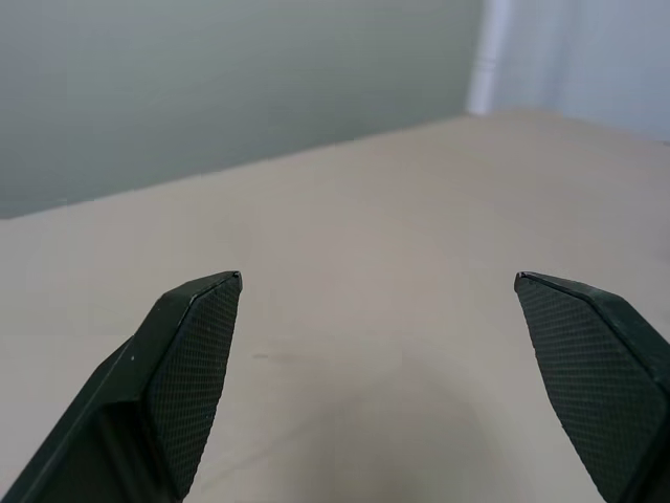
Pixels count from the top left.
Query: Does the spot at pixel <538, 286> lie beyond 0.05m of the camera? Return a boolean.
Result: true
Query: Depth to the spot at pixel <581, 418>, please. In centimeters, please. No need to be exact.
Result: Looks like 8cm.
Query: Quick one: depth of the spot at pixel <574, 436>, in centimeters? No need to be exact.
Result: It's roughly 8cm from the lens.
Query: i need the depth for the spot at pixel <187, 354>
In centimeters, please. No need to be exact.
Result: The spot at pixel <187, 354> sits about 7cm away.
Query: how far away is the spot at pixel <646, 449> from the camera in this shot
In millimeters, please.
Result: Depth: 60mm.
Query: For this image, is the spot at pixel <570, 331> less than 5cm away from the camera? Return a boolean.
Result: false
